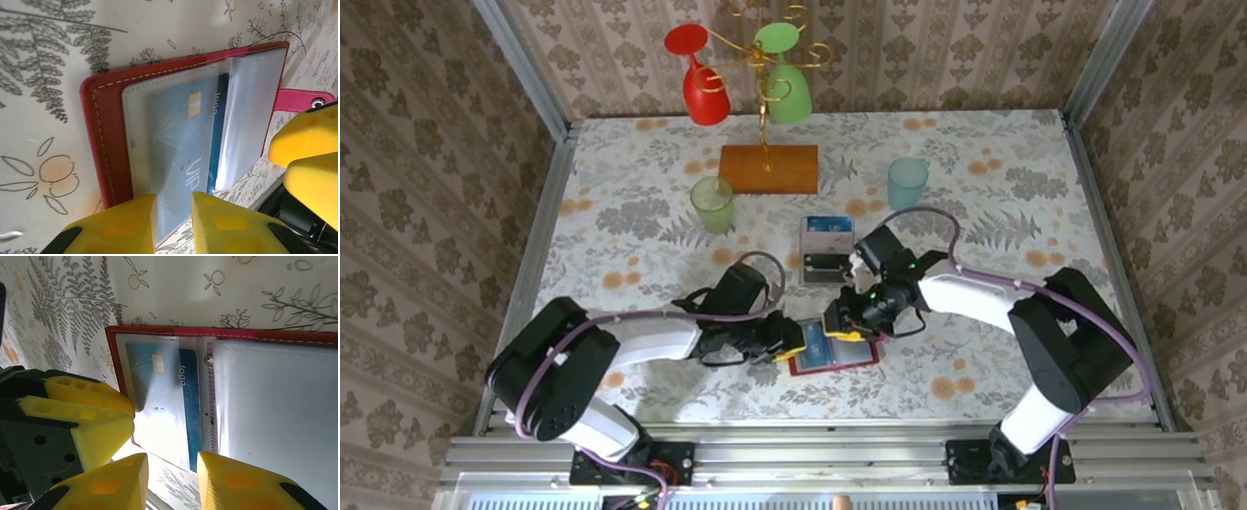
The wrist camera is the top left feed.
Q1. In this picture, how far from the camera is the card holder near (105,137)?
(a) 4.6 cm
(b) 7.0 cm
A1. b

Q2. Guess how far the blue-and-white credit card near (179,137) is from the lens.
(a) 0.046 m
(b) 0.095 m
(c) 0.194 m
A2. b

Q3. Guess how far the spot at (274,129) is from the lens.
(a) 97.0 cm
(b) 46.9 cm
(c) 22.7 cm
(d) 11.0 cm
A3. c

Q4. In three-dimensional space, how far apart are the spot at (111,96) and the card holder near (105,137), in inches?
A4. 0.6 in

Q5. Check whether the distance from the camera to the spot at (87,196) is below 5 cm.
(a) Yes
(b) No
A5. b

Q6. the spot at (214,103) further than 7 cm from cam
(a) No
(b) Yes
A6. b

